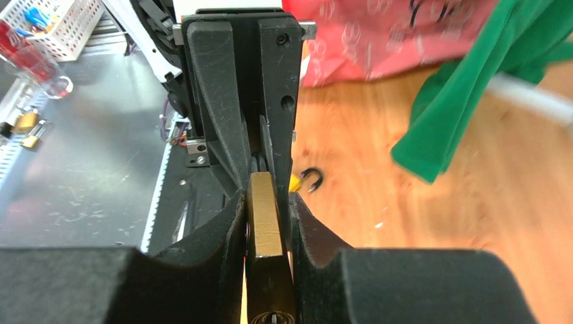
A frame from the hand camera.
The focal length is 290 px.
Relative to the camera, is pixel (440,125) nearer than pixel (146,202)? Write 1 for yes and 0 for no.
1
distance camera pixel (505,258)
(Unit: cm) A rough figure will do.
39 centimeters
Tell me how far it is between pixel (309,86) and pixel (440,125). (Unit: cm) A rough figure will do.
34 centimeters
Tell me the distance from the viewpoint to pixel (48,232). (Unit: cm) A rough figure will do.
50 centimeters
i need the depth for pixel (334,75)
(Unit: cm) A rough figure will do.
54 centimeters
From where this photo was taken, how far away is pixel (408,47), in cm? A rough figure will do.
52 centimeters
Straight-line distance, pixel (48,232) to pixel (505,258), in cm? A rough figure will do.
72 centimeters
